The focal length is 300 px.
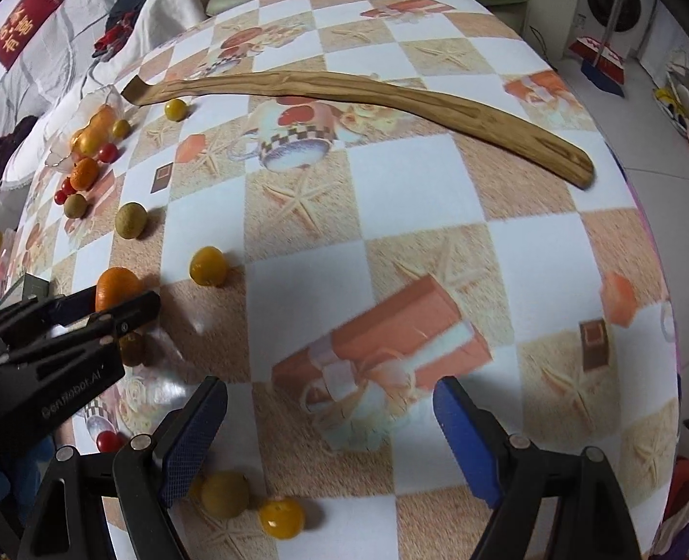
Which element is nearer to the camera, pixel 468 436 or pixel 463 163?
pixel 468 436

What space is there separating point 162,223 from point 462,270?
194 mm

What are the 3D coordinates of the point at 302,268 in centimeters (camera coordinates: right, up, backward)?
(-2.1, 0.6, -15.2)

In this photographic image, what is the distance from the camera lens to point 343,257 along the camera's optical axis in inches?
5.90

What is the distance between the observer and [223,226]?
169 mm

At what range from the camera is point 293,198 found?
6.49 inches

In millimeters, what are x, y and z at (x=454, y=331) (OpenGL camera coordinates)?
(51, -23, -131)

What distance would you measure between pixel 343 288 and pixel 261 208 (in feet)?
0.230

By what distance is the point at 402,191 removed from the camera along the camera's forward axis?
0.508ft

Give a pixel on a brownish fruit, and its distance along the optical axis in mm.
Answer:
(225, 494), 106 mm

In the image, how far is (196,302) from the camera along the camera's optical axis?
0.519 ft

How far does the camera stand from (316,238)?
15.5cm

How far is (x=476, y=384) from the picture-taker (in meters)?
0.122

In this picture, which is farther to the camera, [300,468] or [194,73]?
[194,73]

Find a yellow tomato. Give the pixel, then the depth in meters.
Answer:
[282,517], 0.103 meters

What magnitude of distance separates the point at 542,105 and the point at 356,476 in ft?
0.871

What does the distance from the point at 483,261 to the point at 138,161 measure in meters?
0.287

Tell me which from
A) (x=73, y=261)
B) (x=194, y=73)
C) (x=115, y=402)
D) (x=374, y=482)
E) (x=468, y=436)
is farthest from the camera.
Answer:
(x=194, y=73)

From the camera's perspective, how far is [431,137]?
0.162 metres
